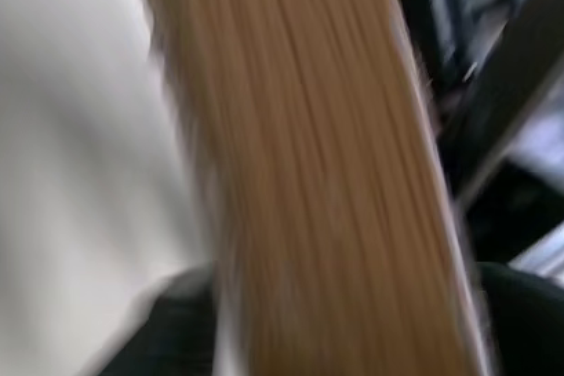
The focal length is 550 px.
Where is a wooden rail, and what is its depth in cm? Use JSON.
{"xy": [328, 252], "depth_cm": 6.6}
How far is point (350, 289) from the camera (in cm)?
6.5
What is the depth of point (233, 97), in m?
0.068
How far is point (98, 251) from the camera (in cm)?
20.5
